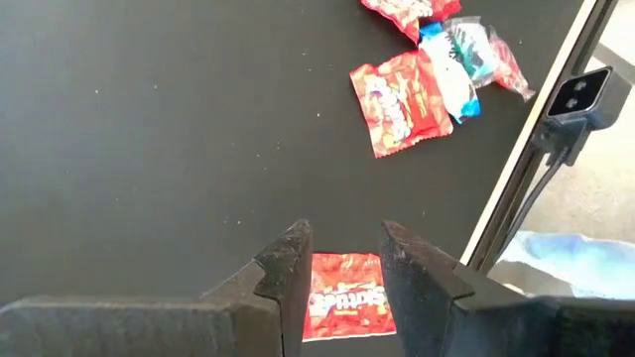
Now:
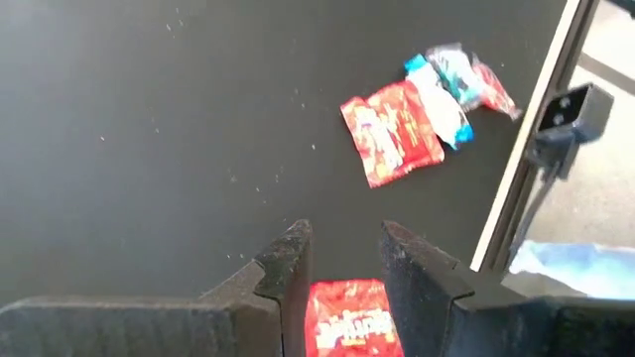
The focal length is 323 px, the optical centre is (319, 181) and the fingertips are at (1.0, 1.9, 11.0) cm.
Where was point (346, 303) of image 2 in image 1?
[341, 275]
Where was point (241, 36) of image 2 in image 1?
out of view
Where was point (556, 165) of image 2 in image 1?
[563, 150]
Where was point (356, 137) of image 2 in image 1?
[364, 105]
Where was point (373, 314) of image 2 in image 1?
[367, 288]
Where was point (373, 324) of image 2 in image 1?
[366, 297]
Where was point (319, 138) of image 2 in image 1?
[326, 105]
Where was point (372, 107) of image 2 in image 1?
[383, 76]
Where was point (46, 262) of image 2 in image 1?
[40, 220]
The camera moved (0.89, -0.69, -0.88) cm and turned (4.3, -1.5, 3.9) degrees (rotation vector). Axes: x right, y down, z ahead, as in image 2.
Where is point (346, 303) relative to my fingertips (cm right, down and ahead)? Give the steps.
In image 1: (341, 275)
Lens distortion: small
Corrected for the turn = (341, 275) rotated by (-4.3, 1.5, -3.9) degrees = (358, 300)
Parallax in x = 358 - 346 = 12 px
Pixels from centre = 358 - 319 = 39 px
Depth = (focal length * move right - pixels from centre * move ahead) / parallax = (323 * 0.89 - 39 * (-0.88)) / 12 = (287.47 - (-34.32)) / 12 = 321.79 / 12 = 26.8 cm
Right of the camera: about 2.3 cm
Down from the camera: about 10.3 cm
Offset = (right, down, depth) - fingertips = (2.3, 10.3, 26.8) - (1.0, 1.9, 11.0) = (1.3, 8.4, 15.8) cm
Between the fingers? no
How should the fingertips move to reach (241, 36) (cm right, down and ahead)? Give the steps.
In image 1: out of view, so can't triangulate
Estimated depth: about 29.3 cm
Right of the camera = (x - centre x) * depth / focal length = (241 - 319) * 29.3 / 323 = -7.1 cm
Down from the camera = (y - centre y) * depth / focal length = (36 - 181) * 29.3 / 323 = -13.2 cm
Offset = (right, down, depth) - fingertips = (-7.1, -13.2, 29.3) - (1.0, 1.9, 11.0) = (-8.1, -15.1, 18.3) cm
Between the fingers? no
